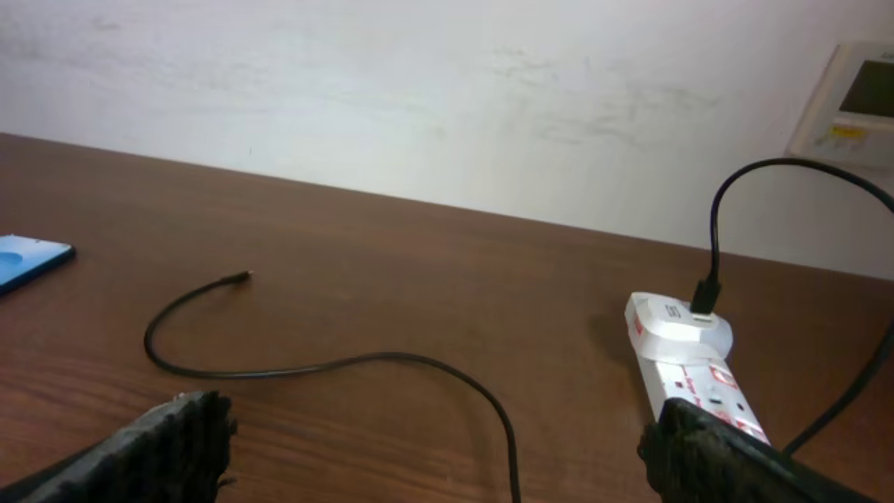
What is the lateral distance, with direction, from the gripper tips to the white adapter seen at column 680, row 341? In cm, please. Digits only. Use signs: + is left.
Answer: -17.6
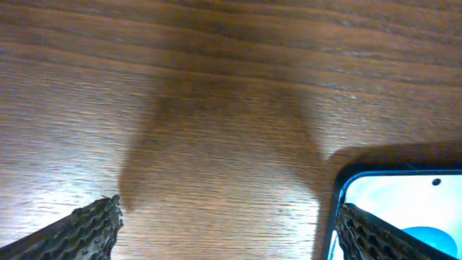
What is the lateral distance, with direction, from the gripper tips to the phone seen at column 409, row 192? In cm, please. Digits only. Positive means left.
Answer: -7.5
